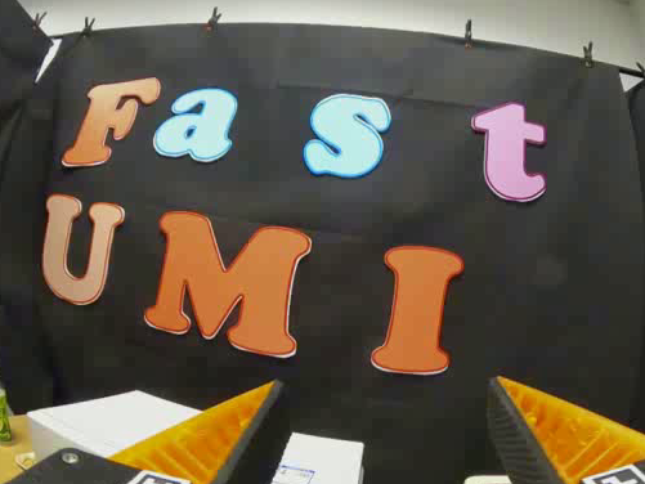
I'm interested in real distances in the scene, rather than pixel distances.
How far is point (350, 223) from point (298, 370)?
343mm

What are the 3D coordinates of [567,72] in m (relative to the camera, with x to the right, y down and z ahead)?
(0.649, -0.512, 0.867)

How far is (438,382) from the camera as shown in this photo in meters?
0.719

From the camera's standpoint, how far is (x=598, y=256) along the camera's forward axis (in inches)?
28.54

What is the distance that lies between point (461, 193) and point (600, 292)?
0.389 metres

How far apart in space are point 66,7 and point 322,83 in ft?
8.164

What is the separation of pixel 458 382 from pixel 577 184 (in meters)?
0.549

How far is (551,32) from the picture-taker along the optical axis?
5.220 feet

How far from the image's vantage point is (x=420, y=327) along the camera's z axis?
0.746 meters

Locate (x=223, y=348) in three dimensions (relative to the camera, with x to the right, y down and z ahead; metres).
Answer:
(-0.205, 0.245, 0.791)

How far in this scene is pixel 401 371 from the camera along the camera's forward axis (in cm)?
73.3

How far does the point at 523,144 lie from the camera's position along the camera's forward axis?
80.2 centimetres

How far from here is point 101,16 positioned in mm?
1886

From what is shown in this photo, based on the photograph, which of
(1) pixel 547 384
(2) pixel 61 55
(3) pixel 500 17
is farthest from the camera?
(3) pixel 500 17

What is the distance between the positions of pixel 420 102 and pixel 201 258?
0.619 metres

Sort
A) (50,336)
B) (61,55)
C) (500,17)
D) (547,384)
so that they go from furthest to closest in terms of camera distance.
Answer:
(500,17) > (61,55) > (50,336) > (547,384)

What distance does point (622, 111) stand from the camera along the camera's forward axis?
81.1 centimetres

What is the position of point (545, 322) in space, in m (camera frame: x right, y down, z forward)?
(0.432, 0.193, 0.711)

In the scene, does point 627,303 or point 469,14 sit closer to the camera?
point 627,303

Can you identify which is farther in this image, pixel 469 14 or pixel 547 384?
pixel 469 14

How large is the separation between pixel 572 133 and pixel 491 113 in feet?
0.704

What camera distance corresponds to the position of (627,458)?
0.240 feet

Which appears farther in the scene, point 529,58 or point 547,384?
point 529,58
